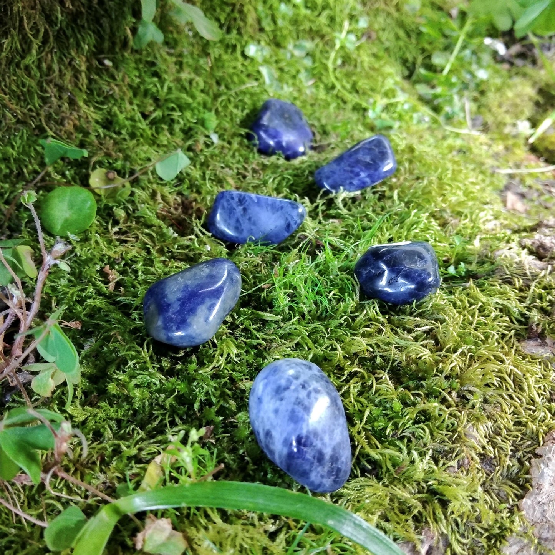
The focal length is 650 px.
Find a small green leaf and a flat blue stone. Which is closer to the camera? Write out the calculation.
Small green leaf: at (68, 210), depth ≈ 14.9 cm
Flat blue stone: at (300, 424), depth ≈ 11.8 cm
Compare the depths: 11.8 < 14.9
Closer: flat blue stone
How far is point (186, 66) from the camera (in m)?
0.182
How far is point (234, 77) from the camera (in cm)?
18.8
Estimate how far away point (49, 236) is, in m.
0.152
